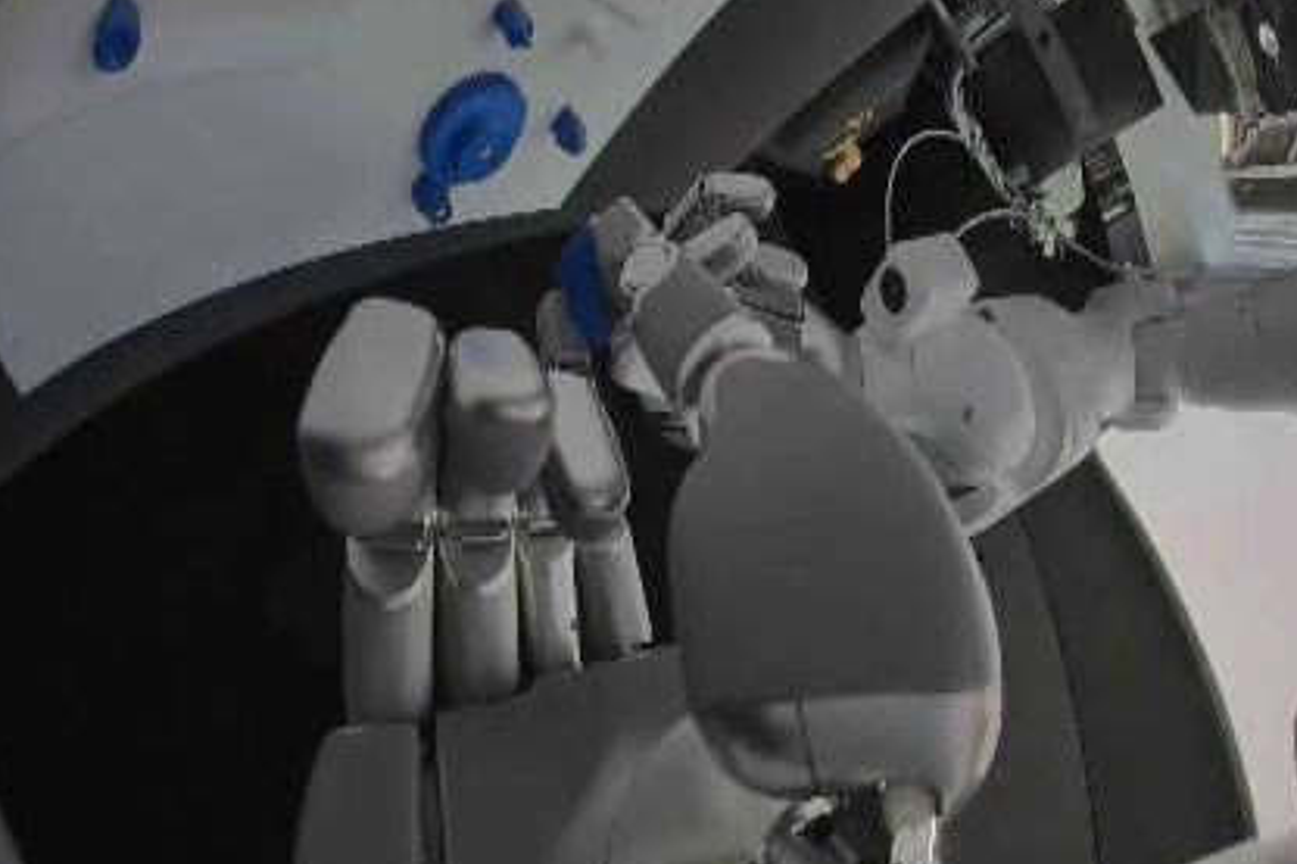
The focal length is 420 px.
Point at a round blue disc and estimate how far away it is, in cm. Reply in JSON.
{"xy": [475, 132], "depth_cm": 18.1}
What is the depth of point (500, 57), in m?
0.169
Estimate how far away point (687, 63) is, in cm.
29.2
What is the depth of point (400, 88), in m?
0.143
